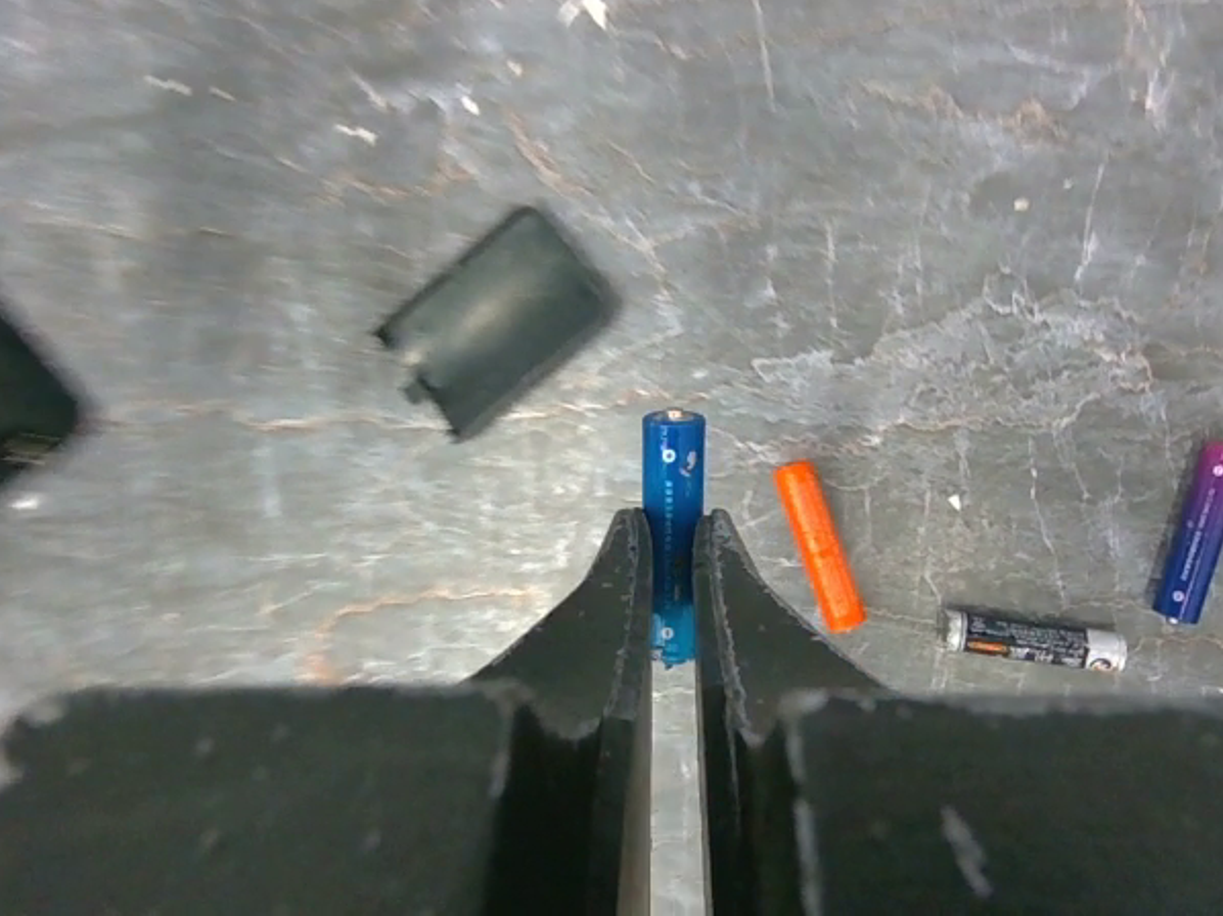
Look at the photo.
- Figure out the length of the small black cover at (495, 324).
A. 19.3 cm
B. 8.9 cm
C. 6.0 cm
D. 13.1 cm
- C. 6.0 cm
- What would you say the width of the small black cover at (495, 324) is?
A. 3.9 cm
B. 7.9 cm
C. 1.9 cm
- A. 3.9 cm
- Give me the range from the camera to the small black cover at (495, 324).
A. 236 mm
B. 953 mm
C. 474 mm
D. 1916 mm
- A. 236 mm
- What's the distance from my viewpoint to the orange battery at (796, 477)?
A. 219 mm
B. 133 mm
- A. 219 mm
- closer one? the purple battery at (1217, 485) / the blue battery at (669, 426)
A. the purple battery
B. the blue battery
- B. the blue battery
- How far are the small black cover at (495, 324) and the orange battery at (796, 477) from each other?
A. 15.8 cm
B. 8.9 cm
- B. 8.9 cm
